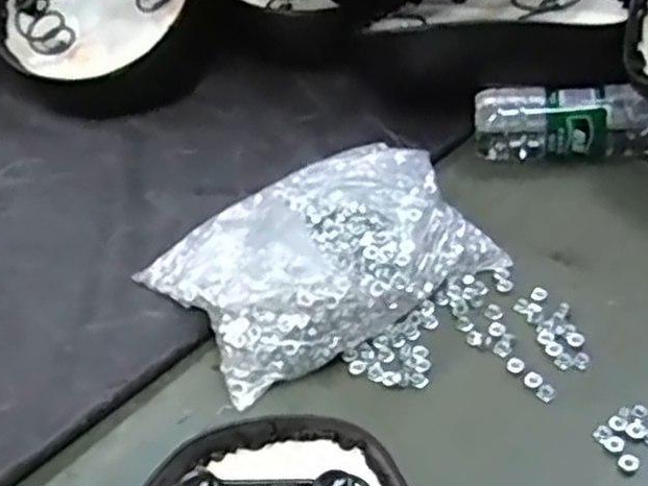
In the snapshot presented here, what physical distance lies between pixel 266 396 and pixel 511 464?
7.33 inches

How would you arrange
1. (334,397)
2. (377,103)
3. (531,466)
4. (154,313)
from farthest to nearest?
(377,103), (154,313), (334,397), (531,466)

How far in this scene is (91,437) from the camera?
587 mm

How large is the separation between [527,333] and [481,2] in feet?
1.423

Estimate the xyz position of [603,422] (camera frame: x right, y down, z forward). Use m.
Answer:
(0.188, 0.121, 0.514)

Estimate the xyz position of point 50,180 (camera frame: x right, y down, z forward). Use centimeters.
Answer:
(-25.9, -5.6, 82.5)

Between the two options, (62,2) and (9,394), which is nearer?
(9,394)

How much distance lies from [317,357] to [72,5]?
550mm

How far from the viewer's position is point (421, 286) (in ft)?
2.045

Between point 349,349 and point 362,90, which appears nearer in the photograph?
point 349,349

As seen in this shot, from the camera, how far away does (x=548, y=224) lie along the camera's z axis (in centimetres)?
67.9

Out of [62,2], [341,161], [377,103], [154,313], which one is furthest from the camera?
[62,2]

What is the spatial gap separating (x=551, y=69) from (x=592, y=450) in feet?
1.209

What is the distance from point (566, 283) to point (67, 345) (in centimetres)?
38.9

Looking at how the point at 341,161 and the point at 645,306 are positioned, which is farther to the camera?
the point at 341,161

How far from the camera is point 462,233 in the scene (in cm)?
65.6

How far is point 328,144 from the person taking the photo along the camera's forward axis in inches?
31.79

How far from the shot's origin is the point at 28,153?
0.863 meters

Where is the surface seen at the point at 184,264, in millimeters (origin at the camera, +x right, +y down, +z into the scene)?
(-108, 19, 654)

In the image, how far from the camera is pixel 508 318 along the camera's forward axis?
0.604 m

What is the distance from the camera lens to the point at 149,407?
1.962ft

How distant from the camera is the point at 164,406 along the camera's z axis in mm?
596

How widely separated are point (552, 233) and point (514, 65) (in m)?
0.166
